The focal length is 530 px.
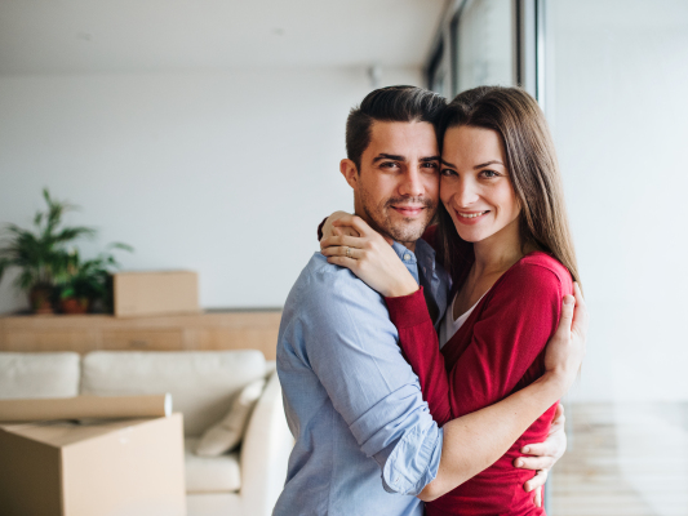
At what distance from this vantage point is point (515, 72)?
1.81 meters

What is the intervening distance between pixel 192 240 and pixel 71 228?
0.99 m

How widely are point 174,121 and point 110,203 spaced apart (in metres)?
0.89

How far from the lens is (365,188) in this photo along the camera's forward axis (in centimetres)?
113

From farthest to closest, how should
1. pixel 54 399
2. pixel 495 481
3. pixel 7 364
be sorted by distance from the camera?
pixel 7 364
pixel 54 399
pixel 495 481

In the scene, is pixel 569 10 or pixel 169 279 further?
pixel 169 279

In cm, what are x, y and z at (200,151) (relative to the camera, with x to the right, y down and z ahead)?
(-122, -91, 452)

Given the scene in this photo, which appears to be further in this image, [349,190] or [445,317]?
[349,190]

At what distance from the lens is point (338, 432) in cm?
100

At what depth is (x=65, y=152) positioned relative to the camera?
4.56m

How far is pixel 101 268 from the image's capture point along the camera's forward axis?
4470 millimetres

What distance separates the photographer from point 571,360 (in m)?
1.00

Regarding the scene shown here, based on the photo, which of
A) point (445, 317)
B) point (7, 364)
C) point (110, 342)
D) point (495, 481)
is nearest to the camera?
point (495, 481)

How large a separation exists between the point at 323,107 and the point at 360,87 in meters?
0.36

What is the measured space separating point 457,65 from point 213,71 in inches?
86.6

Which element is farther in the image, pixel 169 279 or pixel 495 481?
pixel 169 279

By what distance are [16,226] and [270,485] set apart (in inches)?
135

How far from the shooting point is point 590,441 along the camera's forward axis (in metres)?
1.57

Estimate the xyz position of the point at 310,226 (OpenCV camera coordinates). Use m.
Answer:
(-0.29, -0.27, 4.54)

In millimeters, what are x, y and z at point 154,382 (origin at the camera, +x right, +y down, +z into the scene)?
(-1106, 726, 3093)

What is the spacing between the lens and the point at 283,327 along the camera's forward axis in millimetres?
1013

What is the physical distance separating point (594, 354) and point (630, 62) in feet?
2.64

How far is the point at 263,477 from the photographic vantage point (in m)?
2.58
